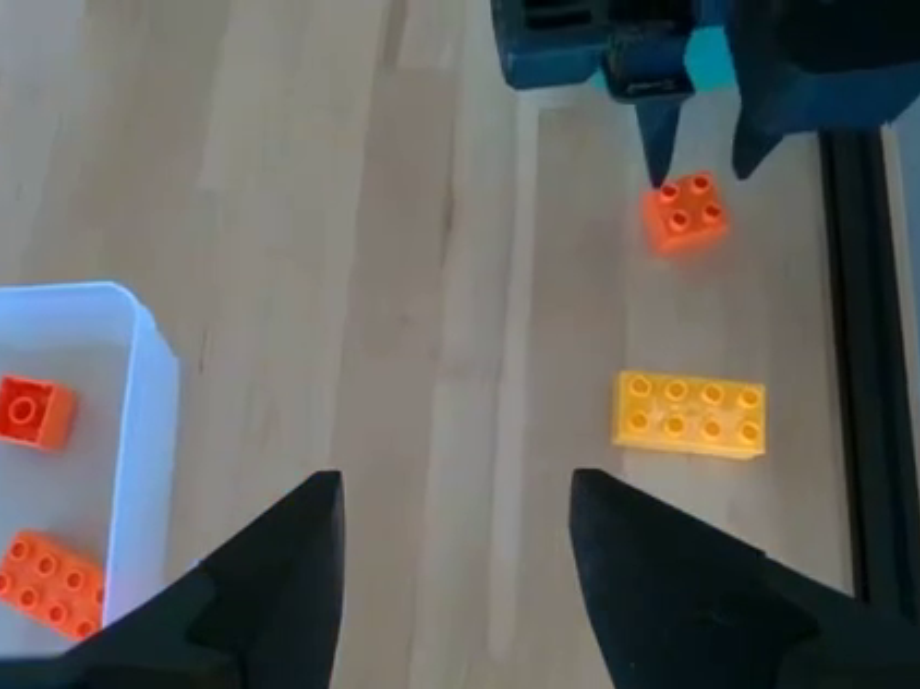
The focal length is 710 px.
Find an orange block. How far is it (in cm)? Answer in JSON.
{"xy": [46, 581], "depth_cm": 33.2}
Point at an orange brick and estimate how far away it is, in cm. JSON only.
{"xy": [683, 208], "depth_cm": 35.4}
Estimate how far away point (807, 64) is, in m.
0.192
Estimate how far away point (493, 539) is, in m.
0.336
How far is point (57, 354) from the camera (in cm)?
38.2
